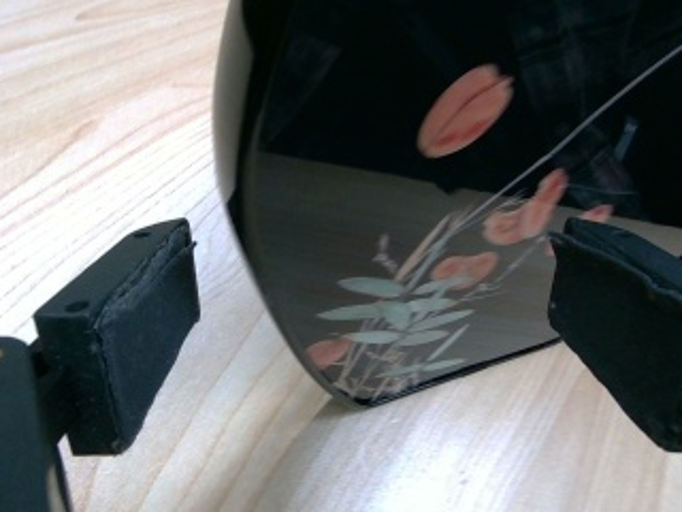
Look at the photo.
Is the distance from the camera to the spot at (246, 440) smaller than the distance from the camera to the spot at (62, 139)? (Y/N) Y.
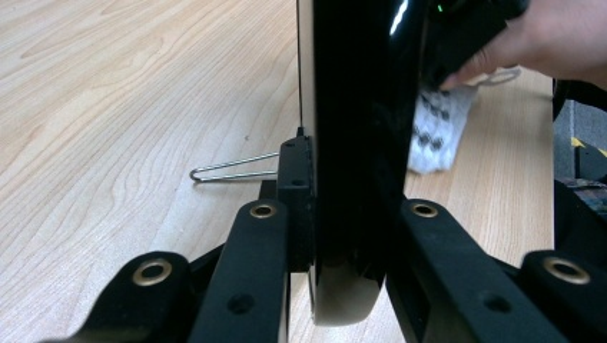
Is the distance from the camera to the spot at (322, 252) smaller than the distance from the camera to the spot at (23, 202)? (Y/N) Y.
